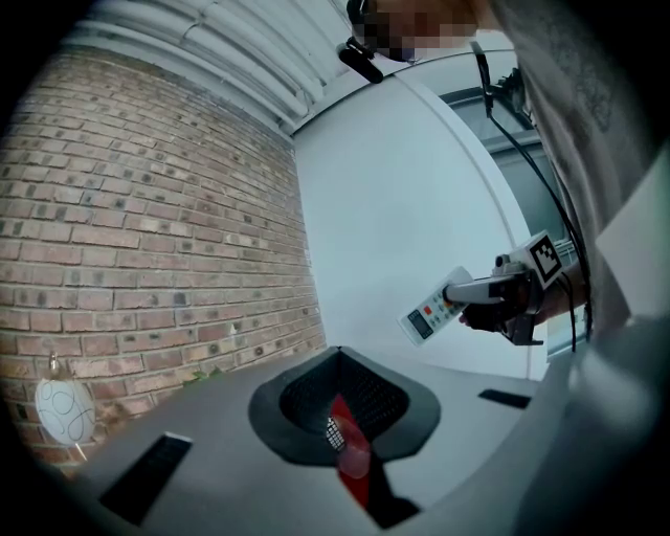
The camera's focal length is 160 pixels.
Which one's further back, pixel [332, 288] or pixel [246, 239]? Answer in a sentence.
Of pixel [332, 288] and pixel [246, 239], the one with the larger depth is pixel [332, 288].
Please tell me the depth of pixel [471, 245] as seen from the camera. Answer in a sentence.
Pixel [471, 245] has a depth from the camera of 56.6 centimeters.
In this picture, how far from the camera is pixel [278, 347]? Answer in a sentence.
From the viewpoint of this photo, pixel [278, 347] is 64.7 centimeters away.
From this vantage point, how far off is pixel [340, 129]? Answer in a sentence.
The camera is separated from pixel [340, 129] by 97.7 centimeters.
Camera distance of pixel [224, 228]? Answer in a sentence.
Pixel [224, 228] has a depth from the camera of 57.1 centimeters.
